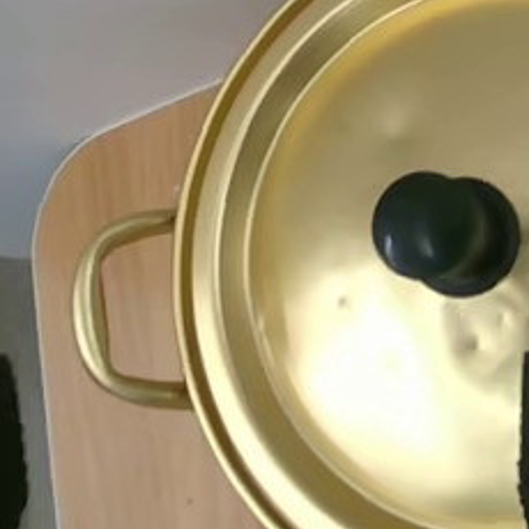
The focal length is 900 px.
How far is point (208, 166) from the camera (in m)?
0.253
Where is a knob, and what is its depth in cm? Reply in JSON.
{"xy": [445, 228], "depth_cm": 19.0}
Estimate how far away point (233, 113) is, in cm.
25.1
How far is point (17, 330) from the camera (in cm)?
151.4
